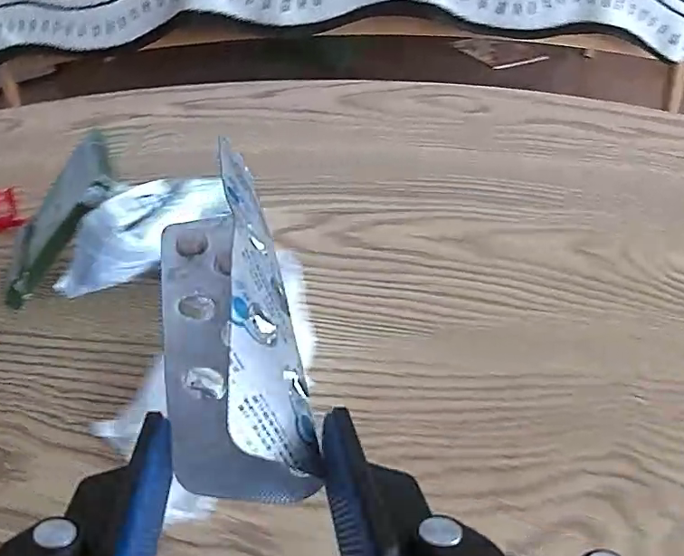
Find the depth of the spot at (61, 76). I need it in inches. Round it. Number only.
64
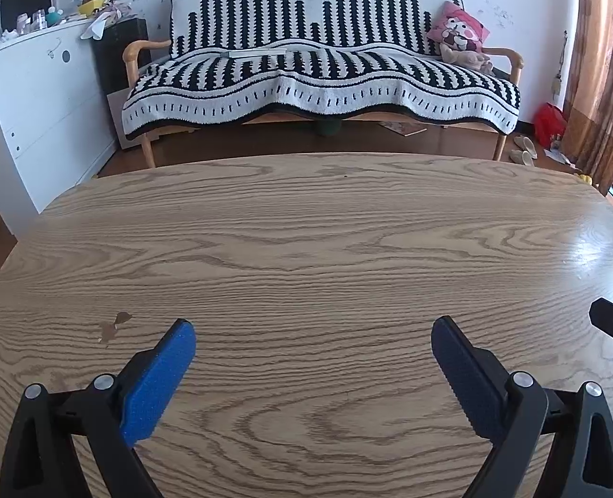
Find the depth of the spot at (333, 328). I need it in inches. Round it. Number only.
9
